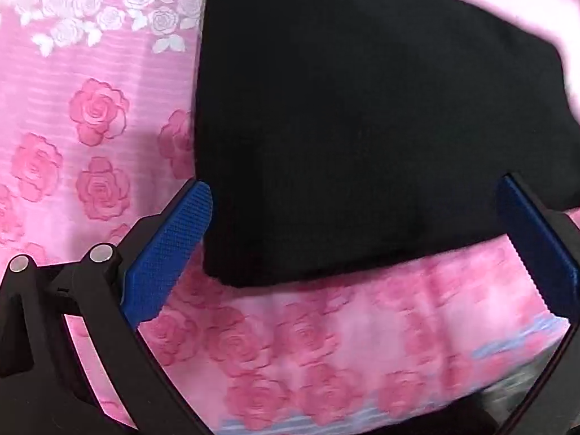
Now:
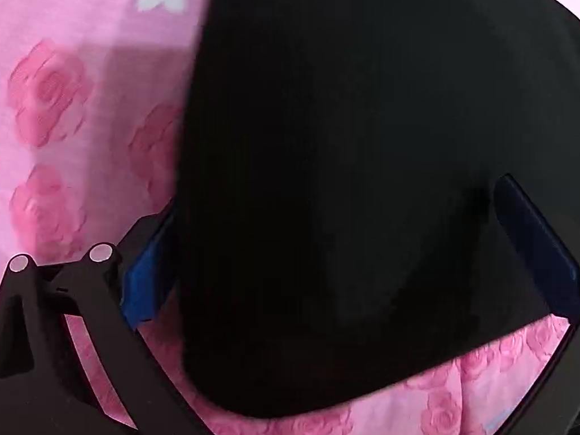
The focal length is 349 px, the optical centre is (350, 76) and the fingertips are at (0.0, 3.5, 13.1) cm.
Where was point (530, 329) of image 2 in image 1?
[494, 255]
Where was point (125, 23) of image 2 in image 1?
[146, 62]
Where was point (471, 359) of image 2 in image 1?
[439, 282]
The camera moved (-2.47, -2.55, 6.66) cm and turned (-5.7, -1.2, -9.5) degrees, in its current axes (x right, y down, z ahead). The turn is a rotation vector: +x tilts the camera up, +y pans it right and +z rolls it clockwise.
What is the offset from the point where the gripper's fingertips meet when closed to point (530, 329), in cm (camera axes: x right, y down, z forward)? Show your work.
Match in image 1: (494, 255)
Lens distortion: too large to triangulate
Estimated depth ≈ 14.9 cm
Right of the camera ≈ 11.0 cm
Down from the camera ≈ 15.4 cm
From the fingertips = (right, down, depth) - fingertips = (11.0, 15.4, 14.9) - (0.0, 3.5, 13.1) = (11.0, 11.9, 1.8) cm
Between the fingers? no
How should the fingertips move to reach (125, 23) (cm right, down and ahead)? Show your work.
Match in image 1: (146, 62)
Lens distortion: large, but it has little effect on this depth
Corrected for the turn = (146, 62) rotated by (5.7, 1.2, 9.5) degrees = (161, -6)
Parallax in x = 161 - 125 = 36 px
Pixels from centre = 161 - 350 = -189 px
Depth = (focal length × move right - pixels from centre × move ahead) / parallax = (349 × (-2.47) - (-189) × 6.66) / 36 = (-862.03 - (-1258.74)) / 36 = 396.71 / 36 = 11.0 cm
Right of the camera ≈ -8.4 cm
Down from the camera ≈ -2.0 cm
From the fingertips = (right, down, depth) - fingertips = (-8.4, -2.0, 11.0) - (0.0, 3.5, 13.1) = (-8.4, -5.5, -2.1) cm
Between the fingers? no
